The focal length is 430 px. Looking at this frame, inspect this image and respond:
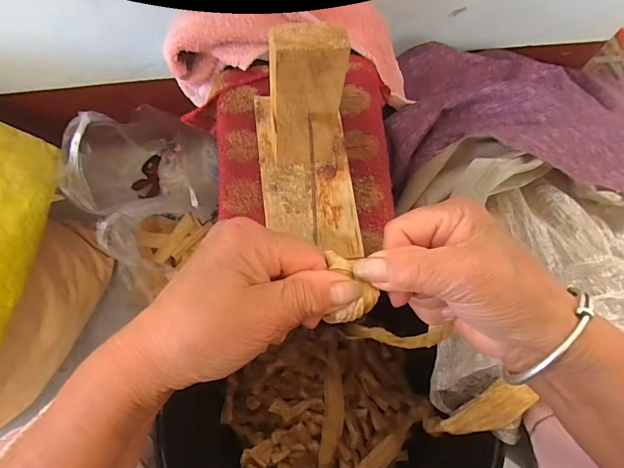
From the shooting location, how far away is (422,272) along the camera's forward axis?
20.4 centimetres

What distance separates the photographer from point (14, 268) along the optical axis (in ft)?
1.78

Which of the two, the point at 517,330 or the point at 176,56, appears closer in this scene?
the point at 517,330

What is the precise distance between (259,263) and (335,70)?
12.5 cm

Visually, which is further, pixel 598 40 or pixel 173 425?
pixel 598 40

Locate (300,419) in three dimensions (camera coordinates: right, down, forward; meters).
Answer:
(-0.014, 0.234, 0.538)

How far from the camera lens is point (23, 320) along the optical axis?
0.60m

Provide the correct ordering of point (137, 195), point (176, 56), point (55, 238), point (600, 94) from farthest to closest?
point (137, 195) > point (55, 238) > point (600, 94) > point (176, 56)

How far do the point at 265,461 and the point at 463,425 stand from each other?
27.4 cm

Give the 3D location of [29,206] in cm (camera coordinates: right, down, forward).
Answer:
(-38.7, -3.8, 58.3)

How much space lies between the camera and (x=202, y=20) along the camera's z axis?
14.09 inches

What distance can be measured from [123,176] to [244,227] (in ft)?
2.26

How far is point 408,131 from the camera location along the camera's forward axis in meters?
0.45

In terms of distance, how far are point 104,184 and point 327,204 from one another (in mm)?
610

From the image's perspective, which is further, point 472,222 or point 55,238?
point 55,238

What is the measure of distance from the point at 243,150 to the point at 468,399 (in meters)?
0.30

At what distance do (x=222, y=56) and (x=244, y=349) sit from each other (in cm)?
27.4

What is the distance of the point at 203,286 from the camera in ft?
0.65

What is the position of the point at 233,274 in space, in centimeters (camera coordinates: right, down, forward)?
(-3.7, 1.9, 20.1)

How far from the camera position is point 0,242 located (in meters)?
0.54

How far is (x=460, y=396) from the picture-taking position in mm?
389

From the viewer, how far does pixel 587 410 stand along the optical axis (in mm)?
221

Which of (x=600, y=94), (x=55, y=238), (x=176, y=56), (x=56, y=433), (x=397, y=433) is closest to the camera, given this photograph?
(x=56, y=433)
